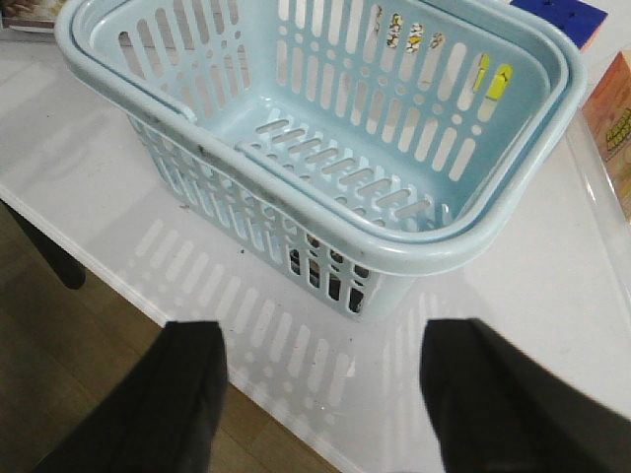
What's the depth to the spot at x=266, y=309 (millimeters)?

About 416 mm.

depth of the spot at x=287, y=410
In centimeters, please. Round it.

About 37 cm.

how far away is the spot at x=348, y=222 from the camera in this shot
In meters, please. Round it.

About 0.25 m.

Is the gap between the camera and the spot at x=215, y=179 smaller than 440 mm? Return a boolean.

True

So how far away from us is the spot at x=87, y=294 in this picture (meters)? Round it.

About 1.26 m.

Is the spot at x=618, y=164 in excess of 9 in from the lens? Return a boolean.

True

